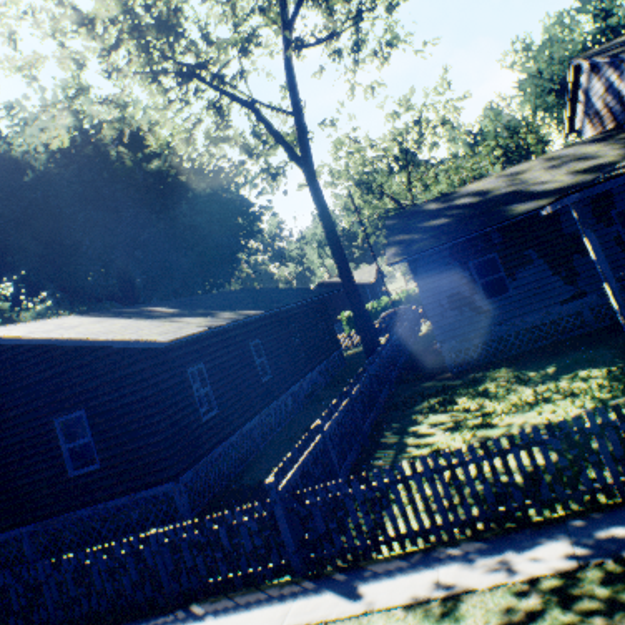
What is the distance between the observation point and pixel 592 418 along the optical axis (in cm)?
799

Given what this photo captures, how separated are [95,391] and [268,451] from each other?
6476 millimetres

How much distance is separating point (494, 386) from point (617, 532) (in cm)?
926

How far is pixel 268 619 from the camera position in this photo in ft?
27.7

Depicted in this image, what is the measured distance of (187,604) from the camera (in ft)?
32.3

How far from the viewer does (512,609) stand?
6.64 metres

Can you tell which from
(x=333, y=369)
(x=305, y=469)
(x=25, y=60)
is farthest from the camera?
(x=333, y=369)

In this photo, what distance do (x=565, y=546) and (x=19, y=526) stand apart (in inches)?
573

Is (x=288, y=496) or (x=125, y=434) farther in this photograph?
(x=125, y=434)

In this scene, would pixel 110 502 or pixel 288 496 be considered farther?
pixel 110 502

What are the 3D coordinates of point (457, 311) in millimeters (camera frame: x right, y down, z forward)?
(5278, -159, 19672)

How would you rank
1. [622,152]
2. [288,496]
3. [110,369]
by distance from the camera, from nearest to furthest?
[288,496] → [110,369] → [622,152]

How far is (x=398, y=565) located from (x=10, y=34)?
28.9m

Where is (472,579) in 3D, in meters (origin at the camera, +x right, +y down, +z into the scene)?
(2.04, 3.31, 7.48)

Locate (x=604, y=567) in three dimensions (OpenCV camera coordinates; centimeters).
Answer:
(334, 285, 671)

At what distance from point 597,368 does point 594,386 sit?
153cm

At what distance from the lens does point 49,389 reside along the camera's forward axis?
15.3m

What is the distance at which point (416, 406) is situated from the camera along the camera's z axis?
17.5m

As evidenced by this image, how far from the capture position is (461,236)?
711 inches

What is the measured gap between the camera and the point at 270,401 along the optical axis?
70.2ft

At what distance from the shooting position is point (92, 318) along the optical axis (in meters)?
18.9

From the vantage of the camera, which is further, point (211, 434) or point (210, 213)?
point (210, 213)

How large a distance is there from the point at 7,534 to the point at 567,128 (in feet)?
96.2
